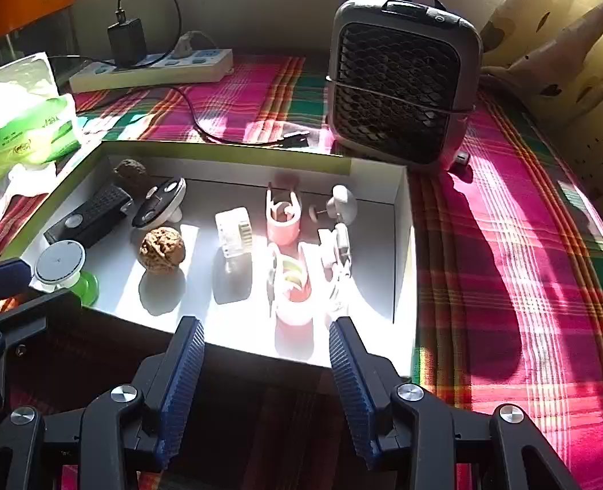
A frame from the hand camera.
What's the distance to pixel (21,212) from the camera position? 243 mm.
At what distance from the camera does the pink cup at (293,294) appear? 187 mm.
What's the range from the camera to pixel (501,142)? 340 mm.
